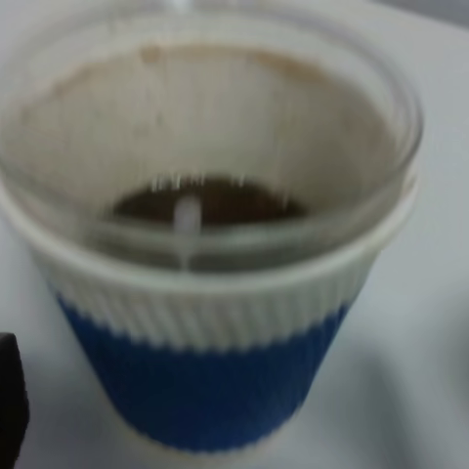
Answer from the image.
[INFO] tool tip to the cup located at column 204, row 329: 3 centimeters
